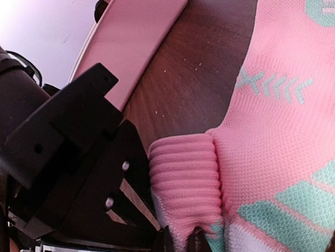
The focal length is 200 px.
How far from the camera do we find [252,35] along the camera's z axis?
4.48 inches

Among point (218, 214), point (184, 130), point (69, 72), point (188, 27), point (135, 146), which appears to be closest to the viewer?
point (218, 214)

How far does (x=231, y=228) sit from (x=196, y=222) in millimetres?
16

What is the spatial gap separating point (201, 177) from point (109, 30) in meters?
0.20

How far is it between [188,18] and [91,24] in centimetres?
41.0

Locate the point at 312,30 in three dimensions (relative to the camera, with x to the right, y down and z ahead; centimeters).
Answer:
(6.5, -4.4, 6.9)

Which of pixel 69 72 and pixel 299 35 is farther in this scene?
pixel 69 72

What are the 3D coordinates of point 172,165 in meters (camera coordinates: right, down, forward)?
(0.002, 0.019, 0.094)

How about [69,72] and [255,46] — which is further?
[69,72]

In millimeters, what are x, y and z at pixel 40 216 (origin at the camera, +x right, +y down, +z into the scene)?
(-42, 29, 53)

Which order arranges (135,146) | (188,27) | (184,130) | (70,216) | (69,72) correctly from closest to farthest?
1. (70,216)
2. (135,146)
3. (184,130)
4. (188,27)
5. (69,72)

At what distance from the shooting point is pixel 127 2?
8.01 inches

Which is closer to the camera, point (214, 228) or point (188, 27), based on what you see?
point (214, 228)

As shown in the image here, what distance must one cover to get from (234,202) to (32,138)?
3.25 inches

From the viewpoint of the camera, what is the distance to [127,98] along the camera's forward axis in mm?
270

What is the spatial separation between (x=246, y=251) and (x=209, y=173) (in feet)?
0.13

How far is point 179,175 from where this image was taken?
0.09 meters

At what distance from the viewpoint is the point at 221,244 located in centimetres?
7.9

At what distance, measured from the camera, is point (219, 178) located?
0.09 metres

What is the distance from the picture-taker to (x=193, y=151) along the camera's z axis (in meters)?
0.10

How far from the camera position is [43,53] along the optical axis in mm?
498

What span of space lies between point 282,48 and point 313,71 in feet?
0.07

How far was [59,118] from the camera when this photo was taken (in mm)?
66
